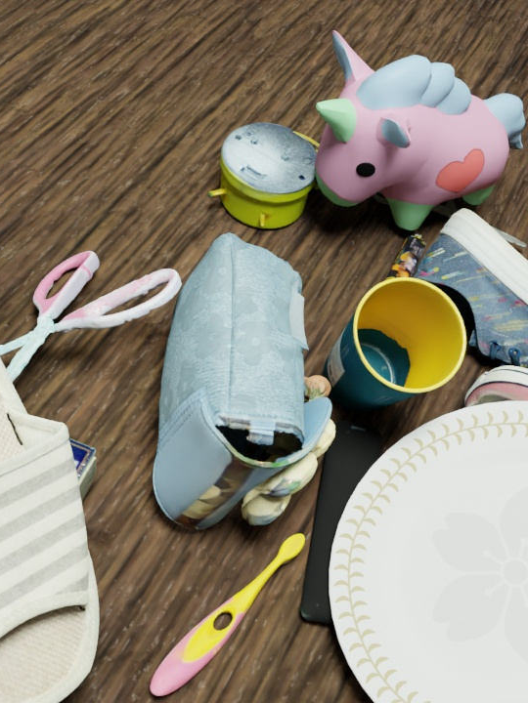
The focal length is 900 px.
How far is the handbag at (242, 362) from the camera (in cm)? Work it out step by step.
Edge pixels: (233, 233), (206, 528)
Actual size across the line of sight ≈ 20.2 cm
Size in pixels = √((233 - 206)² + (528 - 233)²) = 296 px
Depth = focal length × actual size / size in pixels = 900 × 20.2 / 296 = 61.4 cm
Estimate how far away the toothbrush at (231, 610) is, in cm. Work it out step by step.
Edge pixels: (305, 539), (151, 693)
Actual size across the line of sight ≈ 13.8 cm
Size in pixels = √((305 - 151)² + (693 - 539)²) = 218 px
Depth = focal length × actual size / size in pixels = 900 × 13.8 / 218 = 57.0 cm
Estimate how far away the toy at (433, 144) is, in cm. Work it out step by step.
Edge pixels: (316, 106), (507, 161)
Actual size across the line of sight ≈ 16.5 cm
Size in pixels = √((507 - 316)² + (161 - 106)²) = 199 px
Depth = focal length × actual size / size in pixels = 900 × 16.5 / 199 = 74.6 cm
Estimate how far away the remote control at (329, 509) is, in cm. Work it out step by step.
Edge pixels: (362, 428), (305, 622)
Actual size across the line of sight ≈ 14.0 cm
Size in pixels = √((362 - 305)² + (622 - 428)²) = 202 px
Depth = focal length × actual size / size in pixels = 900 × 14.0 / 202 = 62.4 cm
